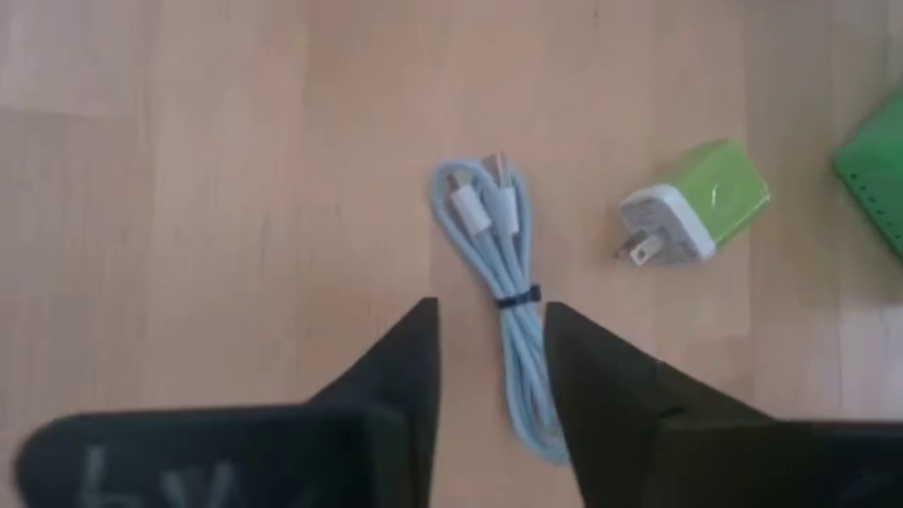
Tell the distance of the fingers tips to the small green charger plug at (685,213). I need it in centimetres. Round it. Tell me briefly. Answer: Something like 9 centimeters.
